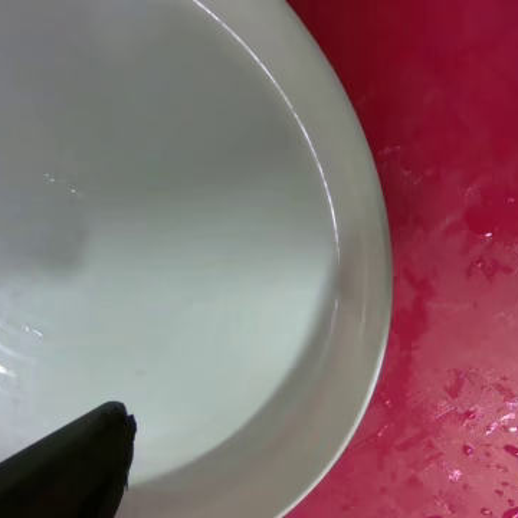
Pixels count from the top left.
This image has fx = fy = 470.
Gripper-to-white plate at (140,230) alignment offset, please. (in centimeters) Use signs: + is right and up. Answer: (-5.2, 2.4)
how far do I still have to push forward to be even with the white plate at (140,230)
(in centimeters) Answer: 4.9
